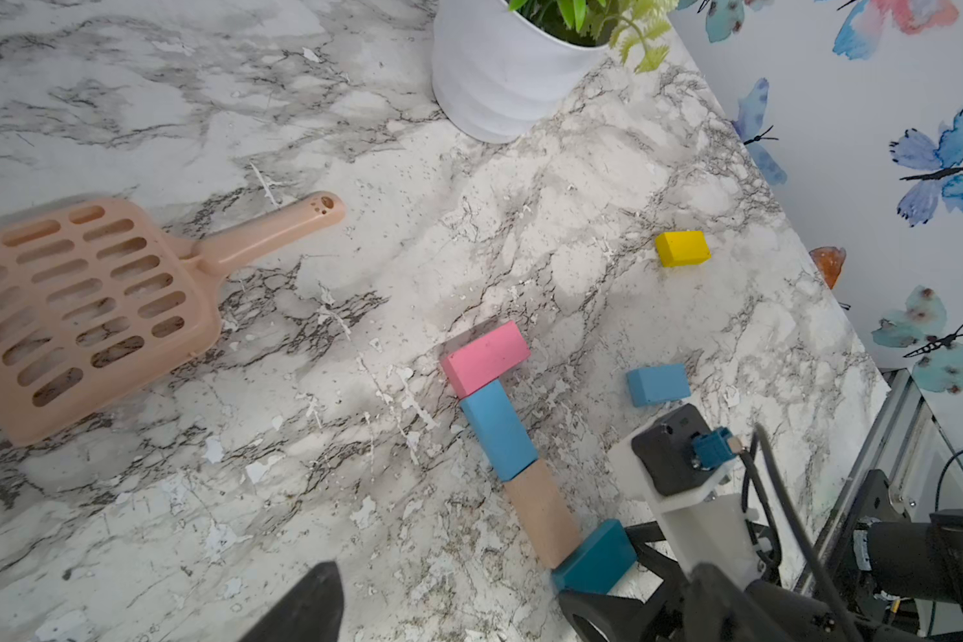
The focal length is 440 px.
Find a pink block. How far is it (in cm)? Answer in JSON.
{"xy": [485, 356], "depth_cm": 30.2}
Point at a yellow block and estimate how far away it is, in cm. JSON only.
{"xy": [681, 248], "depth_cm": 44.3}
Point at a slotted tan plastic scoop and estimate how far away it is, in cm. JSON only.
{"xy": [59, 314], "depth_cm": 19.9}
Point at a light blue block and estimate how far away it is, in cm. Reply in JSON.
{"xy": [496, 430], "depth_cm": 29.0}
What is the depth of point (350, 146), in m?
0.32
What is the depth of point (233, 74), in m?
0.29
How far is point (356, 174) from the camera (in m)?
0.32
